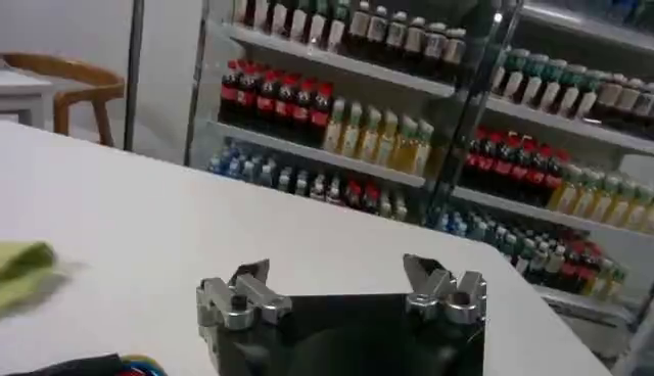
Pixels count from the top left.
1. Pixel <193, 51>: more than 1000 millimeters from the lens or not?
yes
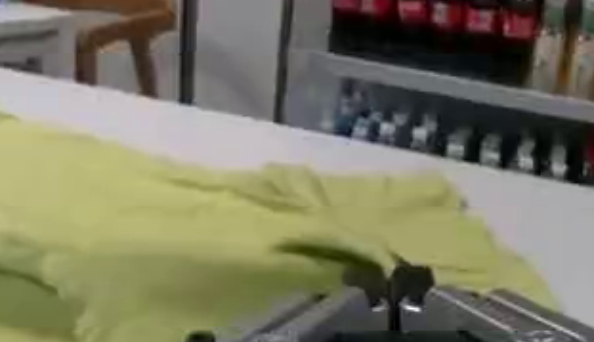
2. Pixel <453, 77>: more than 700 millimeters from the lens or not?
yes
